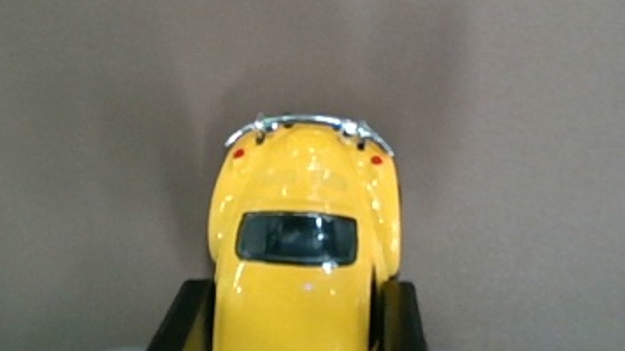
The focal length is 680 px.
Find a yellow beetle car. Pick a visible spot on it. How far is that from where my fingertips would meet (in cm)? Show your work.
Where the fingertips would meet: pixel (301, 322), depth ≈ 16.4 cm
Yellow beetle car: pixel (304, 211), depth ≈ 14.5 cm
Forward = object depth - fingertip depth = 14.5 - 16.4 = -1.9 cm
Right of the fingertips ≈ 0.2 cm
Down from the fingertips ≈ -3.1 cm
Straight-line distance = sqrt(forward^2 + right^2 + down^2) = sqrt((-1.9)^2 + 0.2^2 + (-3.1)^2) = 3.6 cm
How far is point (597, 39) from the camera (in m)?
0.170
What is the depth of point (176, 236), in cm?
17.7
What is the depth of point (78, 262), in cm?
17.8
